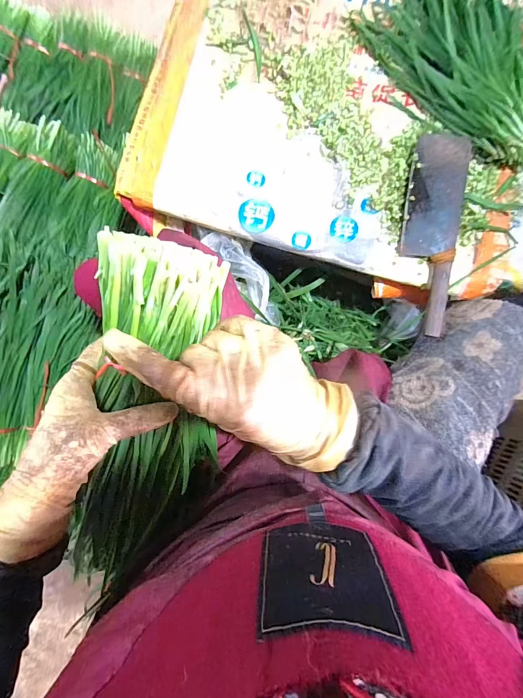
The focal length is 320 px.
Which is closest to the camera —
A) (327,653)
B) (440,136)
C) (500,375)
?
(327,653)

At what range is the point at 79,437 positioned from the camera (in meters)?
0.240

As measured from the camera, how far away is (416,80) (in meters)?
0.497

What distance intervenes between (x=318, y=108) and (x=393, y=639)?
62.0 centimetres

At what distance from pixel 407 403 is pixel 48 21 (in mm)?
1151

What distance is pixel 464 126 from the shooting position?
0.473 meters

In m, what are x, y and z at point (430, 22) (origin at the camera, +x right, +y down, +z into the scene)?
(0.254, -0.490, 0.482)

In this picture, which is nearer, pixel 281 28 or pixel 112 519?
pixel 112 519

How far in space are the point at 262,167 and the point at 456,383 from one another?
426 millimetres

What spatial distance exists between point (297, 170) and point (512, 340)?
1.298 feet

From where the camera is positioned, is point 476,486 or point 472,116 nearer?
point 476,486

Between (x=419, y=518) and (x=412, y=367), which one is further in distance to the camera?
(x=412, y=367)

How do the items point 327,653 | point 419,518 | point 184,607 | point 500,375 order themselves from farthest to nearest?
point 500,375 > point 419,518 > point 184,607 > point 327,653

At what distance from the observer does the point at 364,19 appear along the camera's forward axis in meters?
0.517

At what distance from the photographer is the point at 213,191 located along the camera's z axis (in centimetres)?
49.1

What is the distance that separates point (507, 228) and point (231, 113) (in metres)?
0.460

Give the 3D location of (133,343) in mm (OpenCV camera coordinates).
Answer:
(-81, -4, 202)

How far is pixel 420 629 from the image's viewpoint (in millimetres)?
142

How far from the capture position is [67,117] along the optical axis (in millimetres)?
735

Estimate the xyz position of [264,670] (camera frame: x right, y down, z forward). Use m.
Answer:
(0.001, 0.125, 0.125)

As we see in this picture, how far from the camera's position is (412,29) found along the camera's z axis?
1.638 feet

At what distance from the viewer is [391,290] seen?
523mm

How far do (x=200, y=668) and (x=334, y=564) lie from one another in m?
0.074
